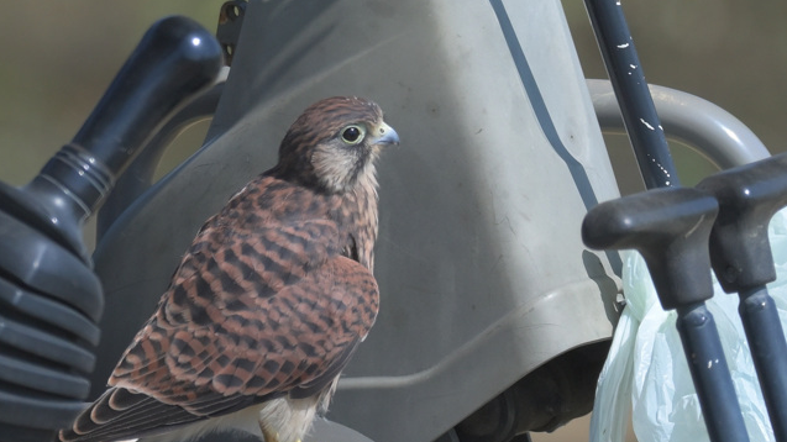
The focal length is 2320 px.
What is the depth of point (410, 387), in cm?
144.8
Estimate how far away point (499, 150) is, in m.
1.462
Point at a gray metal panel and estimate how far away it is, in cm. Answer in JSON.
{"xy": [435, 187], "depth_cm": 147.3}
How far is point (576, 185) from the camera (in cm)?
150.5
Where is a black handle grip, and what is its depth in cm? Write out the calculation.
Position in the image: (117, 127)
Edges: (31, 222), (204, 29)
Size in pixels = √((204 - 31)² + (222 - 29)²) = 259 px
Physical size ≈ 13.6 cm
Depth = focal length × physical size / size in pixels = 2320 × 13.6 / 259 = 121.8 cm
